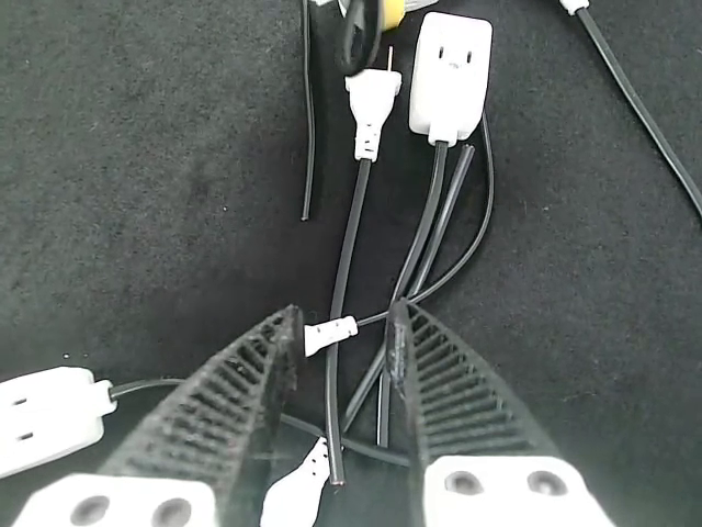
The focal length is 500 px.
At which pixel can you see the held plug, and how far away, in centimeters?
(368, 110), 21.0 centimeters

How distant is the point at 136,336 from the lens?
194 millimetres

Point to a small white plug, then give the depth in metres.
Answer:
(330, 333), 0.185 metres

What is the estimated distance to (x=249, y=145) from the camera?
0.703 feet

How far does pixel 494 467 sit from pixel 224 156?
0.170 meters

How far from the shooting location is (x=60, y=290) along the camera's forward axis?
0.644ft

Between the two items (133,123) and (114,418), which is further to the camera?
(133,123)

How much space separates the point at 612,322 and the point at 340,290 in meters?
0.112

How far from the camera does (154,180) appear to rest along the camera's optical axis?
0.208m

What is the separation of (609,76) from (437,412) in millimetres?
207

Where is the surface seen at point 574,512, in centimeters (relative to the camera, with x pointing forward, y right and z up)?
(7.3, 3.3, -3.7)

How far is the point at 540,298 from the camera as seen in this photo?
0.205 meters

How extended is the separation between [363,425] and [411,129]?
4.77 inches

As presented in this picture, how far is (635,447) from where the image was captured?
0.635 feet

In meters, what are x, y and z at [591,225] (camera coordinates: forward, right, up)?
(0.214, 0.106, 0.013)

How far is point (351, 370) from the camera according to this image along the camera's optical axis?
0.195 m

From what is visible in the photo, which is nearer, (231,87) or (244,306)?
(244,306)

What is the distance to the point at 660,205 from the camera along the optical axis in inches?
8.58
